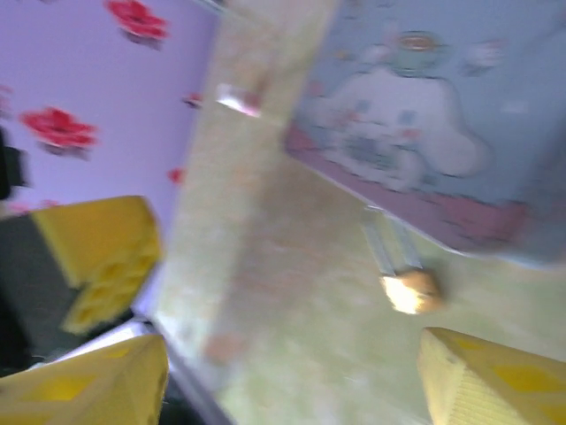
Seen from the camera, point x=67, y=282 lies at a depth of 12.7 cm.
The distance between the lens and point x=56, y=47 is 62.8 cm.
In this photo, of point x=87, y=283 and point x=248, y=142, the one closer to the camera is point x=87, y=283.
Measured point to point, point x=56, y=47 and point x=248, y=142 are 45.2 cm apart.
Seen from the camera, point x=488, y=263 lies at a depth of 19.4 cm.
Point x=320, y=378 lies at roughly 27.9 cm from the camera.
